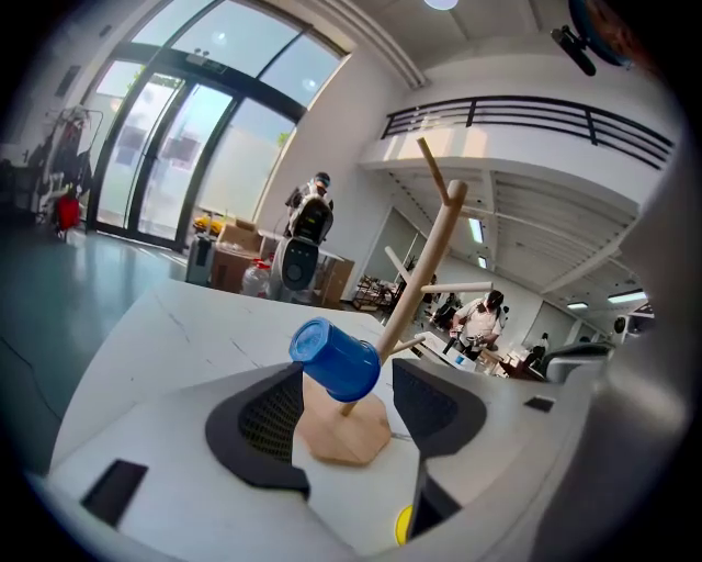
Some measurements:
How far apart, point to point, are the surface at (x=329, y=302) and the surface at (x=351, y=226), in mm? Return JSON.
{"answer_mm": 1541}
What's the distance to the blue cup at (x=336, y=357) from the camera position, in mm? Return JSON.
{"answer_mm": 127}
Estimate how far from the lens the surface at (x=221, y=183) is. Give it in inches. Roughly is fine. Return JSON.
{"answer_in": 71}
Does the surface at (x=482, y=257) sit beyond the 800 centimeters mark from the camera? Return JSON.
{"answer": false}
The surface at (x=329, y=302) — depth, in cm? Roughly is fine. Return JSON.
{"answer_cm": 326}
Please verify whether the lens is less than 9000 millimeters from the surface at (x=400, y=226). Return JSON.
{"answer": true}
